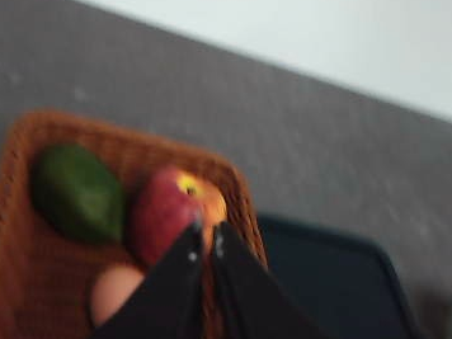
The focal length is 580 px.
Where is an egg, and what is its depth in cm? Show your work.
Position in the image: (116, 283)
Edges: (90, 311), (133, 267)
Size in the image = √((133 − 90)² + (311 − 267)²) = 62 px
Real size ≈ 3.8 cm
Depth = focal length × real size / size in the image = 580 × 3.8 / 62 = 35.5 cm
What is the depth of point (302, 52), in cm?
83.4
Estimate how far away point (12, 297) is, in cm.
35.5
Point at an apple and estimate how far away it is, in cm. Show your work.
Position in the image: (175, 198)
Edges: (150, 264), (198, 176)
Size in the image = √((198 − 150)² + (264 − 176)²) = 100 px
Real size ≈ 7.4 cm
Depth = focal length × real size / size in the image = 580 × 7.4 / 100 = 42.9 cm
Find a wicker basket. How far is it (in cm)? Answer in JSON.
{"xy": [23, 319], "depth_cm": 36.9}
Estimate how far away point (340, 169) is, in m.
0.692
